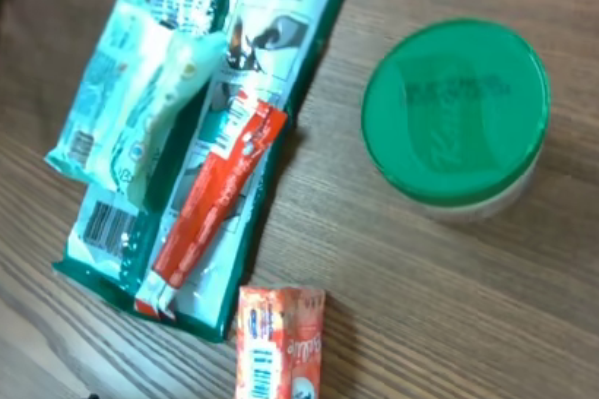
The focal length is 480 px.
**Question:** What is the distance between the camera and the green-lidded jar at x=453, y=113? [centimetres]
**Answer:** Its depth is about 16.8 centimetres.

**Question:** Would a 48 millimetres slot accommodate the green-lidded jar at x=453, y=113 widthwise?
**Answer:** No.

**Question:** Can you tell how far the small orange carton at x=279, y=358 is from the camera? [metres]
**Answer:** About 0.225 metres.

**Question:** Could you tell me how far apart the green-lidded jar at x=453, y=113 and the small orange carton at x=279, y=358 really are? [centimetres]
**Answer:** Roughly 13.1 centimetres in a straight line.

